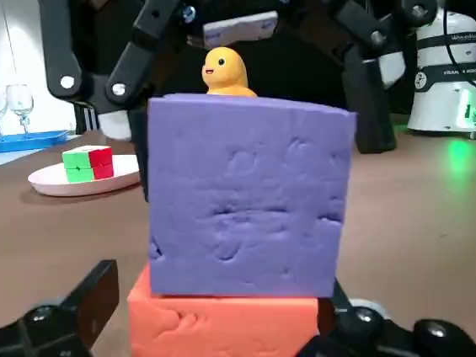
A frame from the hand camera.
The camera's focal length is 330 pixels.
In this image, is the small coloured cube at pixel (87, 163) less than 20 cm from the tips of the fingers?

No

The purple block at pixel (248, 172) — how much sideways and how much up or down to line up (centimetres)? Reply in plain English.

That's 1.3 cm right and 5.4 cm up.

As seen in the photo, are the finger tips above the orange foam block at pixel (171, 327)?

Yes.

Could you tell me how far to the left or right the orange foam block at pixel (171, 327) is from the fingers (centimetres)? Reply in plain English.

1.1 cm left, approximately.

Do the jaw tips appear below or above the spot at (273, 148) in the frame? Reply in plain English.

The jaw tips appear below the spot at (273, 148) in the frame.

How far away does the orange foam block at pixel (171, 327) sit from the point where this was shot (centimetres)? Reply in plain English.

Close to 10.3 cm.

